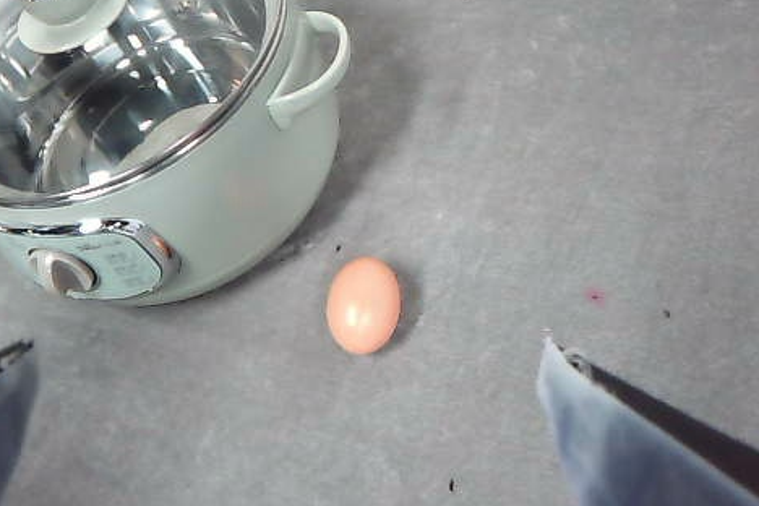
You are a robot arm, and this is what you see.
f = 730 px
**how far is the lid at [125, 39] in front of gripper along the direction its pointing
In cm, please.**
41.7

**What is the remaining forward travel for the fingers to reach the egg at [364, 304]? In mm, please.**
261

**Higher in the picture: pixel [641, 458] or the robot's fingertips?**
the robot's fingertips

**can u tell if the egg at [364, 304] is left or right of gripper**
right

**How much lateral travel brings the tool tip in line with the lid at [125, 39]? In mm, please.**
left 126

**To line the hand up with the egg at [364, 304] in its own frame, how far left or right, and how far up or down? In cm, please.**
right 3.2 and down 12.1

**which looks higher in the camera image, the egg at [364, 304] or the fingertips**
the egg at [364, 304]

